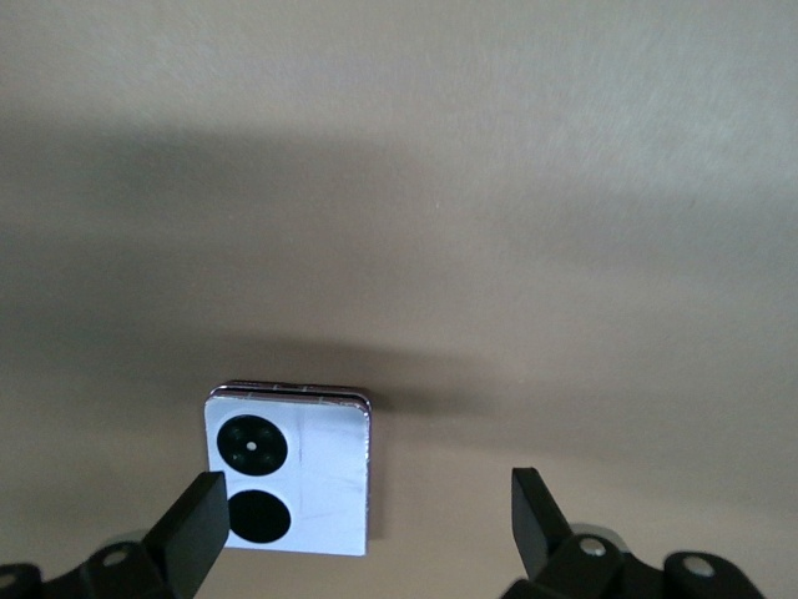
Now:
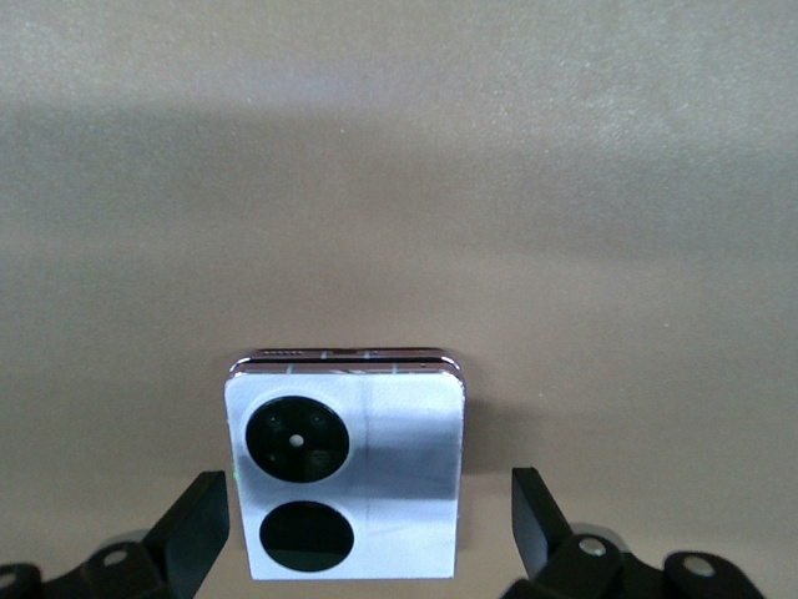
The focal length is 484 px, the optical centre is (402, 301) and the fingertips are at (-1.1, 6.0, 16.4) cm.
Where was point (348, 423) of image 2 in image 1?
[287, 436]
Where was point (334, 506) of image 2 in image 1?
[277, 495]
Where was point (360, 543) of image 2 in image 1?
[296, 524]
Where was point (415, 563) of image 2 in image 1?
[335, 542]
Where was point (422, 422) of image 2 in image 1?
[338, 439]
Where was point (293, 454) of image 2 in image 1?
[249, 456]
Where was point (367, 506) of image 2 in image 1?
[300, 496]
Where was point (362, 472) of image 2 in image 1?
[296, 472]
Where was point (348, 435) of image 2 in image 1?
[287, 445]
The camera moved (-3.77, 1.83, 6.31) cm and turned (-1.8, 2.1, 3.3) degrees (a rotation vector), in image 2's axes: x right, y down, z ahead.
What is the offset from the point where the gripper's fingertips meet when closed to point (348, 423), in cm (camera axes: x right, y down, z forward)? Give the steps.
Match in image 1: (287, 436)
Lens distortion: small
Without the rotation = (287, 436) rotated by (1.8, -2.1, -3.3) degrees = (277, 428)
Parallax in x = 277 − 348 = -71 px
Pixels from centre = 277 − 402 = -125 px
Depth = (focal length × move right − pixels from centre × move ahead) ÷ parallax = (484 × (-3.77) − (-125) × 6.31) ÷ (-71) = (-1824.68 − (-788.75)) ÷ (-71) = -1035.93 ÷ (-71) = 14.6 cm
Right of the camera = (x − centre x) × depth ÷ focal length = (348 − 402) × 14.6 ÷ 484 = -1.6 cm
Down from the camera = (y − centre y) × depth ÷ focal length = (423 − 301) × 14.6 ÷ 484 = 3.7 cm
Offset = (right, down, depth) − fingertips = (-1.6, 3.7, 14.6) − (-1.1, 6.0, 16.4) = (-0.5, -2.3, -1.8) cm
Between the fingers? no
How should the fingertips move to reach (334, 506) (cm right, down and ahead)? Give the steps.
Match in image 1: (277, 495)
Lens distortion: small
Without the rotation = (277, 495) rotated by (1.8, -2.1, -3.3) degrees = (271, 487)
Parallax in x = 271 − 334 = -63 px
Pixels from centre = 271 − 402 = -131 px
Depth = (focal length × move right − pixels from centre × move ahead) ÷ parallax = (484 × (-3.77) − (-131) × 6.31) ÷ (-63) = (-1824.68 − (-826.61)) ÷ (-63) = -998.07 ÷ (-63) = 15.8 cm
Right of the camera = (x − centre x) × depth ÷ focal length = (334 − 402) × 15.8 ÷ 484 = -2.2 cm
Down from the camera = (y − centre y) × depth ÷ focal length = (506 − 301) × 15.8 ÷ 484 = 6.7 cm
Offset = (right, down, depth) − fingertips = (-2.2, 6.7, 15.8) − (-1.1, 6.0, 16.4) = (-1.1, 0.7, -0.6) cm
Between the fingers? yes
